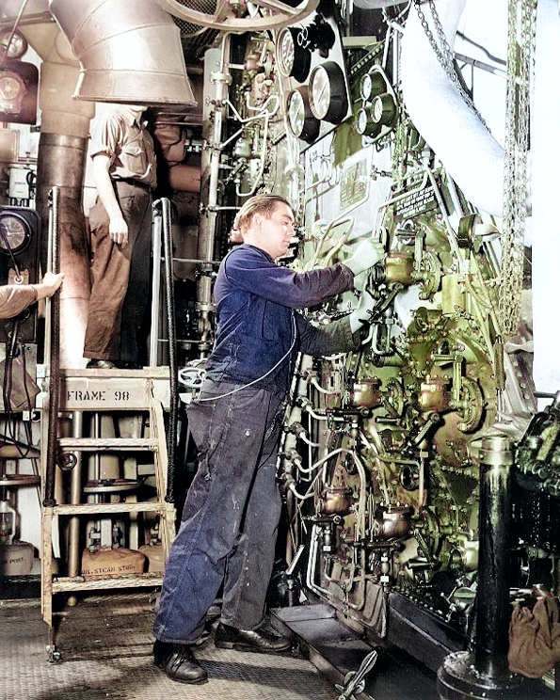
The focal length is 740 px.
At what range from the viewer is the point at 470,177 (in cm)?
229

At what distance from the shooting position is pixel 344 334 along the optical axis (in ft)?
10.7

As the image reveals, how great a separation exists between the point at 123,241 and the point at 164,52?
1100mm

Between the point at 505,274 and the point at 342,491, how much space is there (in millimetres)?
1457

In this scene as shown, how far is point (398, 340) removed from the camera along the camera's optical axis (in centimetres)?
306

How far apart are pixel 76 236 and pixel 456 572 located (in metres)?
2.90

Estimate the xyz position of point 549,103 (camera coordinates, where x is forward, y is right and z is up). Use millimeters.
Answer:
(1979, 722, 660)

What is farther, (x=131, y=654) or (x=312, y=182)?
(x=312, y=182)

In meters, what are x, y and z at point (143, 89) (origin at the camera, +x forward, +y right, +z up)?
(3.79, -0.70, 1.33)

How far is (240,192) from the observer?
4.53m

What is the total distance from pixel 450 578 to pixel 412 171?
156 centimetres

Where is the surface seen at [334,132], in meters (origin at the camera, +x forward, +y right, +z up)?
(3.72, 0.28, 1.10)

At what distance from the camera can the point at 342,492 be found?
329 centimetres

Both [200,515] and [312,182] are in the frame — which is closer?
[200,515]

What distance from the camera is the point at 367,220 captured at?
11.1 ft

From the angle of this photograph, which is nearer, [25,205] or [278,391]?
[278,391]

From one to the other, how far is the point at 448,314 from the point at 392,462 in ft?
2.31

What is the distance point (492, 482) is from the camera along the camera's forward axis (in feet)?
6.26

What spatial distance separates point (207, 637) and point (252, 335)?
53.2 inches

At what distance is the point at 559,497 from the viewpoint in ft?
6.22

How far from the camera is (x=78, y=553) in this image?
13.3ft
